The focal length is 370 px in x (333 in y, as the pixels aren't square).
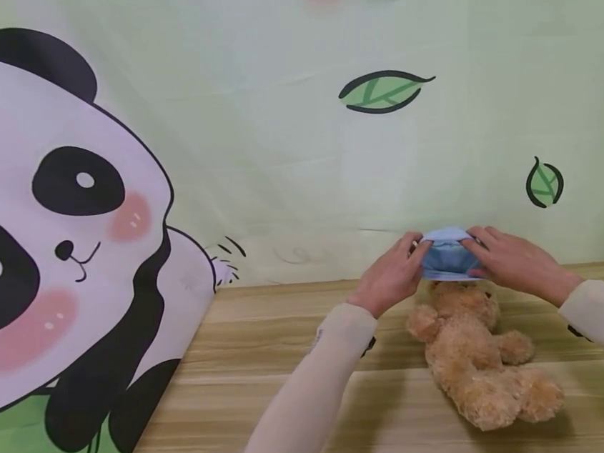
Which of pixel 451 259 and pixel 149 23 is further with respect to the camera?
pixel 451 259

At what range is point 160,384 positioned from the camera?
0.71 metres

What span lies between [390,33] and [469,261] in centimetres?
42.8

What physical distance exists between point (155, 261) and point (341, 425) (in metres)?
0.44

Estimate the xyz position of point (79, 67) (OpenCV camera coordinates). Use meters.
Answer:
(-0.302, -0.246, 0.567)

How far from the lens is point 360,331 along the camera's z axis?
0.47 m

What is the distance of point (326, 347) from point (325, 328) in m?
0.05

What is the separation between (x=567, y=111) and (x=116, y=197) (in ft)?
2.30

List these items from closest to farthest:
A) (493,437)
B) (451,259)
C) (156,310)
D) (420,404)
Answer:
(493,437) → (420,404) → (451,259) → (156,310)

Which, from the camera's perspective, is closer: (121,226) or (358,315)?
(358,315)

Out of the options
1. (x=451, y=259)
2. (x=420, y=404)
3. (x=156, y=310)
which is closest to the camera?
(x=420, y=404)

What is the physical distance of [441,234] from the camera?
0.56m

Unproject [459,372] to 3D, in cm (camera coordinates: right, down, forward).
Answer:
(21.6, 22.3, 48.5)

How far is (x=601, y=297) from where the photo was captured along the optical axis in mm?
387

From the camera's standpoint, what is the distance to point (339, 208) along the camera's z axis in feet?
2.23

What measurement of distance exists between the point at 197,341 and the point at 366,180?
0.49 m

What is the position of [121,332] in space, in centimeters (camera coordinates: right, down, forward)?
(-26.6, 17.8, 62.2)

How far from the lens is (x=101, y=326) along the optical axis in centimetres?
57.7

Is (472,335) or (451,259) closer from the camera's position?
(472,335)

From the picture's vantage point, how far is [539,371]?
1.445 ft

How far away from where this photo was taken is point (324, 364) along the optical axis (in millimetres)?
427

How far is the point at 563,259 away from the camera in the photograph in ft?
2.24

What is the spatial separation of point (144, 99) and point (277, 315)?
508 mm
